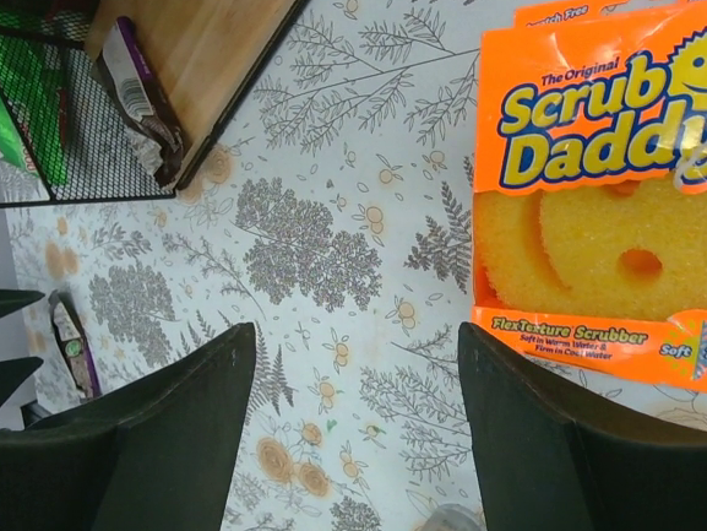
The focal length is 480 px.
The real-world distance between the surface at <648, 438> and the surface at <213, 136> is approximately 34.1 cm.
The surface at <315, 80> sits 29.4 cm from the camera.
From the camera's viewpoint, the farther of the surface at <430, 221> and the surface at <213, 136> is the surface at <213, 136>.
Along the camera's viewing axis, the surface at <293, 204> is 32.4 cm out.
The camera is separated from the surface at <663, 150> by 16.4 cm.
The surface at <397, 331> is at a depth of 29.5 cm.
Relative to the camera, the surface at <648, 438> sits at a depth of 6.3 cm.
Taking depth into account, the surface at <315, 80> and the surface at <293, 204> are 7.9 cm apart.
